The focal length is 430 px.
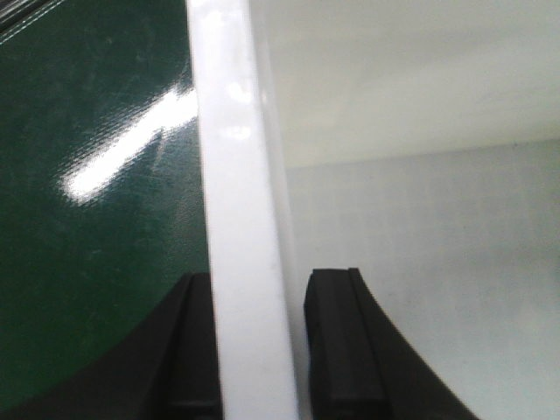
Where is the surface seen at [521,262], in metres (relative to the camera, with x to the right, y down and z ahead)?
(0.178, 0.051, 0.308)

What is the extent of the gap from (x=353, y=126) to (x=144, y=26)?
0.721ft

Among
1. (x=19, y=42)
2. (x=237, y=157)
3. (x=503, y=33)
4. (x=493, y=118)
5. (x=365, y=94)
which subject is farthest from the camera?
(x=19, y=42)

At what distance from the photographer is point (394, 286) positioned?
11.86 inches

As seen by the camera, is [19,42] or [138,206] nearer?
[138,206]

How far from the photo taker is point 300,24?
0.529ft

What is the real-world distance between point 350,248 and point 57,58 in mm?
284

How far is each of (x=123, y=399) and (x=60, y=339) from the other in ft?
0.947

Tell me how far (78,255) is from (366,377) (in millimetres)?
297

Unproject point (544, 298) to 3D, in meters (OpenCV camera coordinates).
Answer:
(0.193, 0.075, 0.305)

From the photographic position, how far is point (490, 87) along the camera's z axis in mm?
218

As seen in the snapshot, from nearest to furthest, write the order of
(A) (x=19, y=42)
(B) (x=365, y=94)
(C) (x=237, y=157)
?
1. (C) (x=237, y=157)
2. (B) (x=365, y=94)
3. (A) (x=19, y=42)

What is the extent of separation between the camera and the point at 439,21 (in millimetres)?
173

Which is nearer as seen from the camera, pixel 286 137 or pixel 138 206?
pixel 286 137

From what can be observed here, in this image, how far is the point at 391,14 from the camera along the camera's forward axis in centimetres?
16.6

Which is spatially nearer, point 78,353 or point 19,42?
point 78,353

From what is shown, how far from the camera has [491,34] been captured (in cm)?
18.3

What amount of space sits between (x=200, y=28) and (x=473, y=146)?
0.271 metres

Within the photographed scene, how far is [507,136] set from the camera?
0.990ft

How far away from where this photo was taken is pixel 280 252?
0.093m

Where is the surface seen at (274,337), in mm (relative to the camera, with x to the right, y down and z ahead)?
(1, 28, 85)

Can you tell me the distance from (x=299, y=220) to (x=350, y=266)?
5.2 centimetres

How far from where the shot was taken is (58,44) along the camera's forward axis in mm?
368
